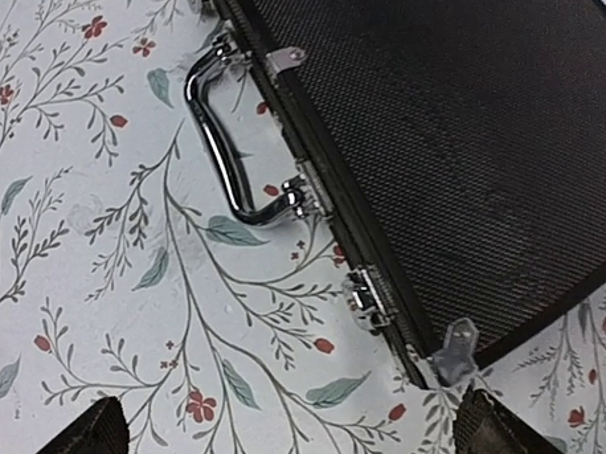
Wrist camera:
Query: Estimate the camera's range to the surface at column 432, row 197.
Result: 168mm
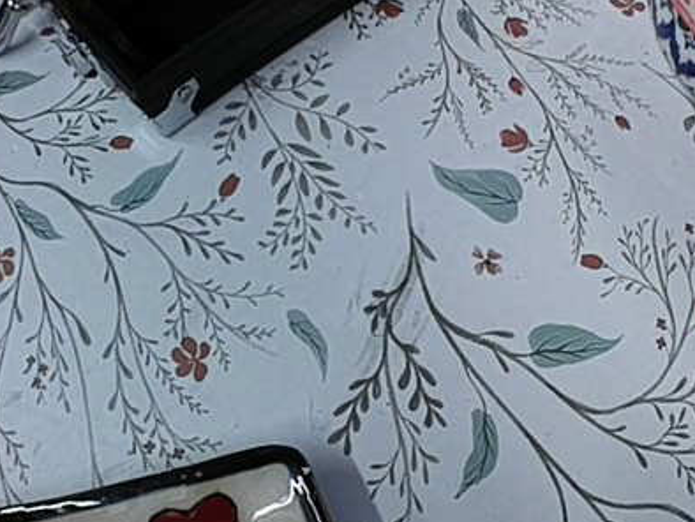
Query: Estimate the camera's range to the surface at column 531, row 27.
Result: 231mm
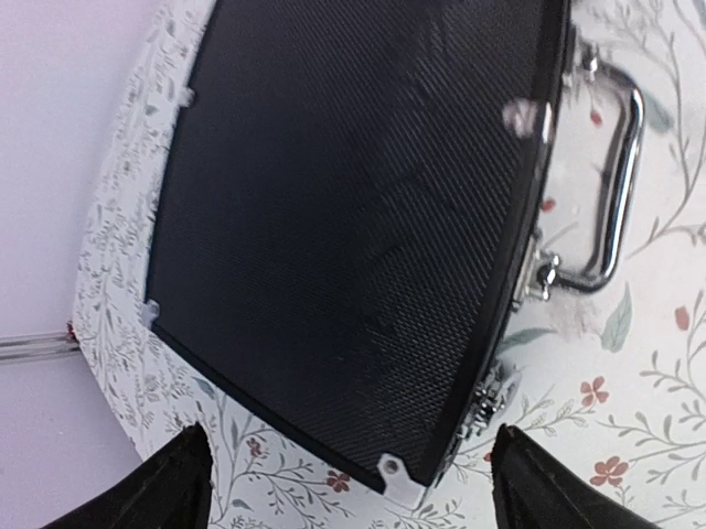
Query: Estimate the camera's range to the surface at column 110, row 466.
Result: 383mm
